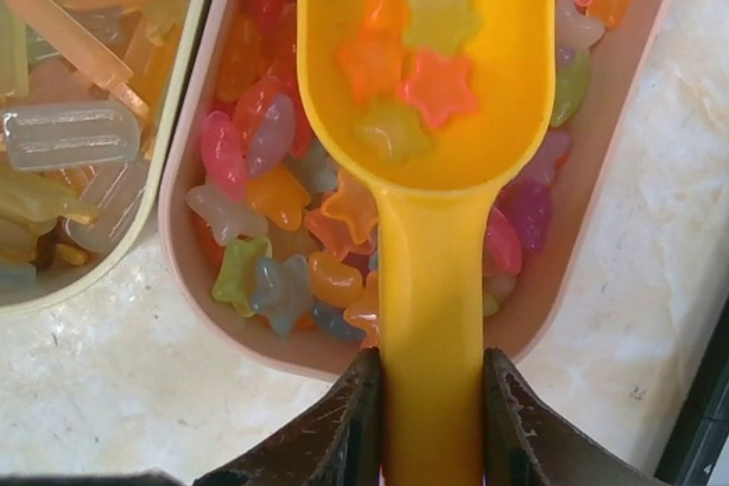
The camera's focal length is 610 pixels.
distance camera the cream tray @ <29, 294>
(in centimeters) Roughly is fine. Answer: 13
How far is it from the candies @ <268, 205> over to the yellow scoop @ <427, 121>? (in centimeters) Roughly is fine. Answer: 5
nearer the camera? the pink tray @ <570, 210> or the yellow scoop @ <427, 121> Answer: yellow scoop
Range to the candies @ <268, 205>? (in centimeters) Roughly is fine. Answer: 15
